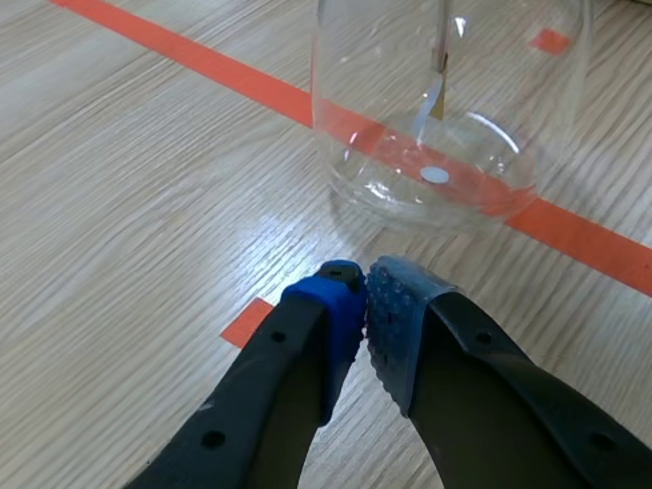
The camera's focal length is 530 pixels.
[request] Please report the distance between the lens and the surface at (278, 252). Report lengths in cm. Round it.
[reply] 20 centimetres
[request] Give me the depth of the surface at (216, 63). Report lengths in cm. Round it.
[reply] 29 centimetres
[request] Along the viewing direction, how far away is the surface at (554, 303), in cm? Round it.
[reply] 18 centimetres
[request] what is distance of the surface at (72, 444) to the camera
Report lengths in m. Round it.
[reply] 0.16 metres
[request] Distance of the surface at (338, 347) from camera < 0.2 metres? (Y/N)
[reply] Y
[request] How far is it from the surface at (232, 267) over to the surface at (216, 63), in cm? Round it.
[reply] 14 centimetres
